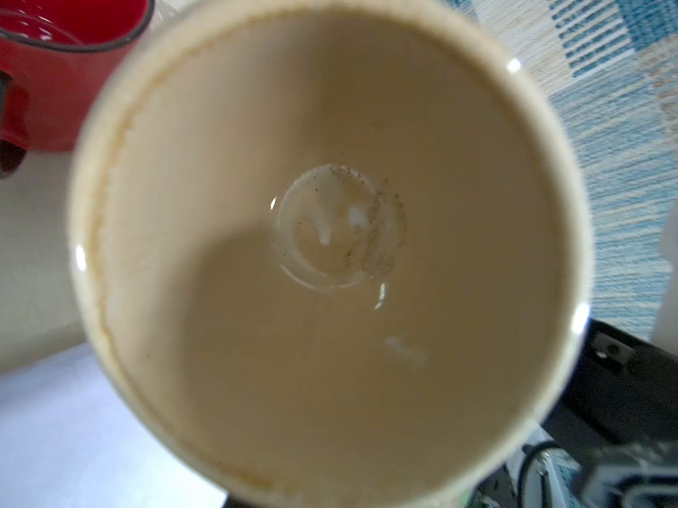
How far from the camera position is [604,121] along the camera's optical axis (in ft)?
1.569

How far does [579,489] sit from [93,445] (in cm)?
20.8

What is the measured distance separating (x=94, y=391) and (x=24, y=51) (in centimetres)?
14.5

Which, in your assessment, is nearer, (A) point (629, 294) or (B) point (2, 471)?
(B) point (2, 471)

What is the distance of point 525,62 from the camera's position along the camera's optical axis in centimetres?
51.8

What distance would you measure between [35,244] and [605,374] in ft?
1.006

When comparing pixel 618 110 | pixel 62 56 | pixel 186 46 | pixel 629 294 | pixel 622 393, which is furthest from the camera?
pixel 629 294

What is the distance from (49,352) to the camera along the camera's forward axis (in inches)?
4.95

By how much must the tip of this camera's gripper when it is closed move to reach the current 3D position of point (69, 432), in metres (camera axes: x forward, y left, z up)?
(0.031, 0.119, -0.035)

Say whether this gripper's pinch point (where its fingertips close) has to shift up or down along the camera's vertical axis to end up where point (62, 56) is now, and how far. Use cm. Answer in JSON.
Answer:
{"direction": "up", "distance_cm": 11.4}

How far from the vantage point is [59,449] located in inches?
4.81

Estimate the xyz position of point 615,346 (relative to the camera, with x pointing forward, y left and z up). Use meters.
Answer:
(0.176, -0.144, -0.046)

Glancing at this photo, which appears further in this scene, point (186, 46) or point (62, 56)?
point (62, 56)

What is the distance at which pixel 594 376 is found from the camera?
0.581 feet

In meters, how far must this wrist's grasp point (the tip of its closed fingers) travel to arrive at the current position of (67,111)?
0.153

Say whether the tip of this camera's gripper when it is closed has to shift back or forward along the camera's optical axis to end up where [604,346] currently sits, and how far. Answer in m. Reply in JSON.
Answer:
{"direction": "forward", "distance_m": 0.084}

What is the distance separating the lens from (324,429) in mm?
73

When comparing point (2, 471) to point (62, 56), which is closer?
point (62, 56)

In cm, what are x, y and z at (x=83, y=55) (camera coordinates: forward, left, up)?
(9.0, 9.4, 6.9)

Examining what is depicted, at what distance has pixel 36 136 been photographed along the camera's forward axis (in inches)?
4.66

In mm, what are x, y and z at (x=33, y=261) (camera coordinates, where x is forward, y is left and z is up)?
(126, 159, -4)

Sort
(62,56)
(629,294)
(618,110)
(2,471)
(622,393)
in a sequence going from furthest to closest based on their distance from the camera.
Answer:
(629,294) → (618,110) → (622,393) → (2,471) → (62,56)

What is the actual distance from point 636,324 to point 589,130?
285 mm

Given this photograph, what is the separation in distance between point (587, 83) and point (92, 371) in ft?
2.217

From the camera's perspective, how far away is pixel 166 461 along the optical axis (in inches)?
6.06

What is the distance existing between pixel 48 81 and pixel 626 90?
0.647 meters

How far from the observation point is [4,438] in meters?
0.109
